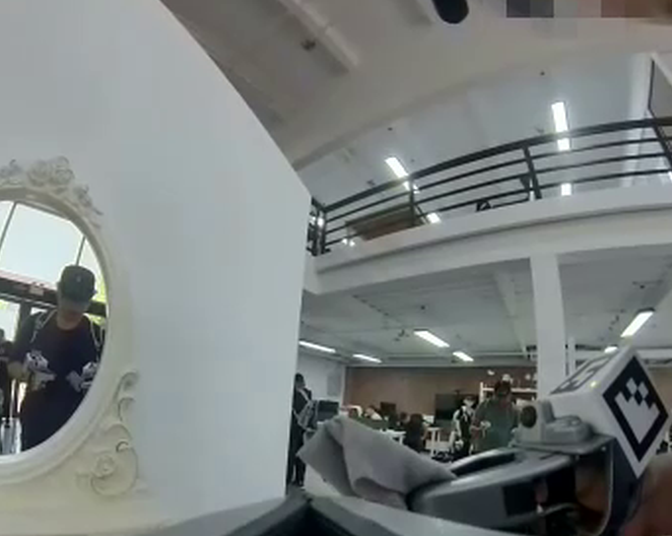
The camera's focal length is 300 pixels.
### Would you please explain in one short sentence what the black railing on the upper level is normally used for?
It is used to keep people from falling off the upper level.

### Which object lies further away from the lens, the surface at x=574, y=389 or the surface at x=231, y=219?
the surface at x=231, y=219

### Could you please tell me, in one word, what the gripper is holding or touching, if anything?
Cloth

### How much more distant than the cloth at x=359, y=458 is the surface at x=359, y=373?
approximately 218.3 inches

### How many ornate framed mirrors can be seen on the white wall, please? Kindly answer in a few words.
Just one

